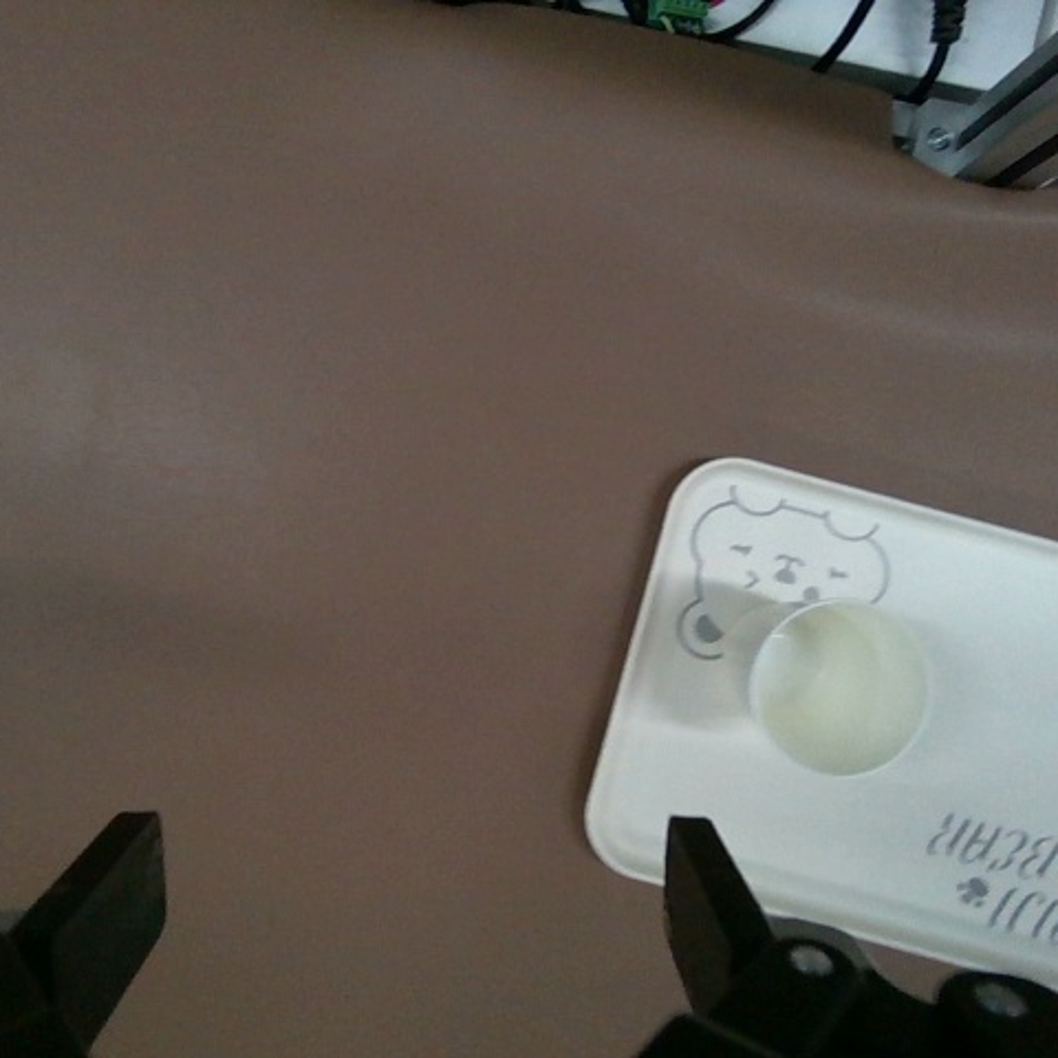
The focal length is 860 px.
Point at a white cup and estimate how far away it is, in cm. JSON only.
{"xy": [829, 673], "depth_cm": 43.6}
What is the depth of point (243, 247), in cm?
44.9
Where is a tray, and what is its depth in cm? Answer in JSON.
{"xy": [1006, 847], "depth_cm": 44.1}
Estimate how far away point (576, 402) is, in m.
0.445
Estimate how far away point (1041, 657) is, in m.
0.439
